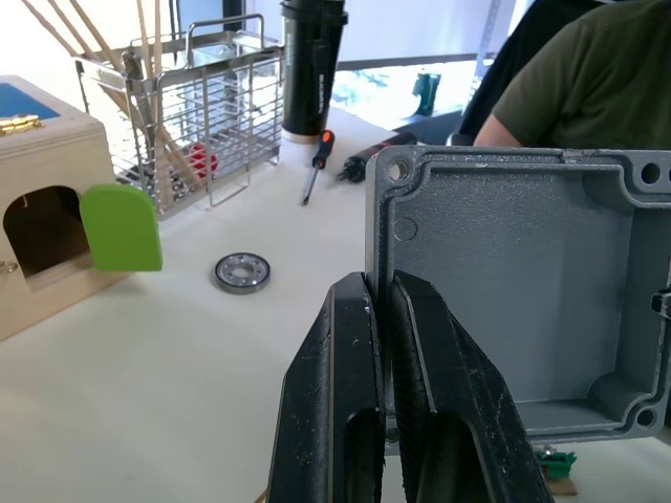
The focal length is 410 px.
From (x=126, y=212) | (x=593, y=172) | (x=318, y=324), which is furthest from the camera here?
(x=126, y=212)

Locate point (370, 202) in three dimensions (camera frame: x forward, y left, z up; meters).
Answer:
(0.093, -0.007, 0.011)

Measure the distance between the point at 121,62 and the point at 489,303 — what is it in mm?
336

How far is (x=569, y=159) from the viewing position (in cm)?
10.0

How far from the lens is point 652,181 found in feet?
0.349

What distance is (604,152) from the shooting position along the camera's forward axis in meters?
0.100

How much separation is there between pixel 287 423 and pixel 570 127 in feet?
2.753

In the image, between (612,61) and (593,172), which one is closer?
(593,172)

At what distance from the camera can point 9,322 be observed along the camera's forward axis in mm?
295

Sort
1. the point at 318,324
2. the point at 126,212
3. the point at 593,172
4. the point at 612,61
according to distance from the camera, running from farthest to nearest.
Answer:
the point at 612,61 > the point at 126,212 > the point at 593,172 > the point at 318,324

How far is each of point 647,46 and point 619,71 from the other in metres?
0.045

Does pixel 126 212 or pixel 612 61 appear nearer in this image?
pixel 126 212

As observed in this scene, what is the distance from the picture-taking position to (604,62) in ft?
2.158

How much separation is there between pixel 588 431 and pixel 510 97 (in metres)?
0.790

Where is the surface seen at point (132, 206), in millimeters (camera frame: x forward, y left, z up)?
(290, 145, 31)

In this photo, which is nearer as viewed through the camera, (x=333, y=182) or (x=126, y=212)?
(x=126, y=212)

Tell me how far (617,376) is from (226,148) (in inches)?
16.82

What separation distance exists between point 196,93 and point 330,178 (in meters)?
0.184

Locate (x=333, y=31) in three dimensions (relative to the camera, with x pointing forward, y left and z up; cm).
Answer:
(46.1, 0.4, 24.7)

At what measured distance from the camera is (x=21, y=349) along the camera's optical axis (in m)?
0.294

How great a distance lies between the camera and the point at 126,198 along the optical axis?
287mm

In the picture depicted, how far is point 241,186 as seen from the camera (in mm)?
483

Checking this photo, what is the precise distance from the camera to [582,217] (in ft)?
0.375
